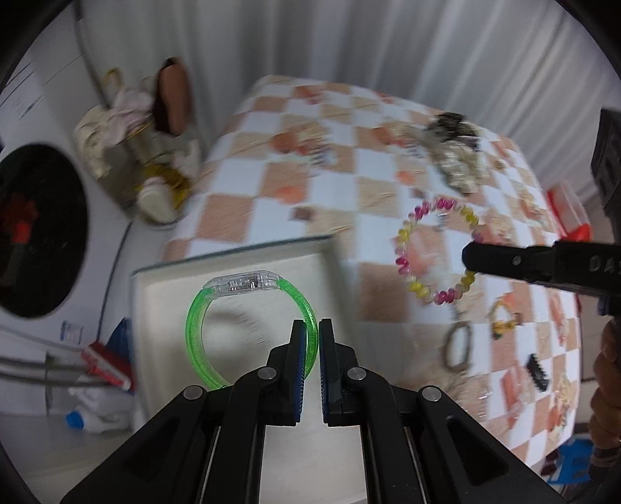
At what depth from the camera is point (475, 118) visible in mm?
568

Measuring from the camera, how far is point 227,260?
234 mm

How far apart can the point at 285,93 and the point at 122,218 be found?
851mm

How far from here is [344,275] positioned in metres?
0.22

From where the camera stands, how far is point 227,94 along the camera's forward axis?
0.62 metres

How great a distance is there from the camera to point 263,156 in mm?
307

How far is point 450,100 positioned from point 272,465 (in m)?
0.93

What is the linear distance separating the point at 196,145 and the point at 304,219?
76.2cm

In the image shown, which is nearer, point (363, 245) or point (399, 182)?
point (363, 245)

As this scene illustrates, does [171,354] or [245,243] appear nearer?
[171,354]

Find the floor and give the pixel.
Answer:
(48, 446)

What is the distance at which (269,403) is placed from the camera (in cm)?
7.0

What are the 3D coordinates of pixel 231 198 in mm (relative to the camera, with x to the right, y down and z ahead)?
(-99, -80, 271)

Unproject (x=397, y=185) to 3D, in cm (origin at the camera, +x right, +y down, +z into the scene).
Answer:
(12.0, -11.3, 31.4)

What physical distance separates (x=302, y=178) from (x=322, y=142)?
0.09m

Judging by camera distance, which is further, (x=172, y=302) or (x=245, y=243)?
(x=245, y=243)

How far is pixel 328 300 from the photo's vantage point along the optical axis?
0.758ft

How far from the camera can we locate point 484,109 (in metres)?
0.51
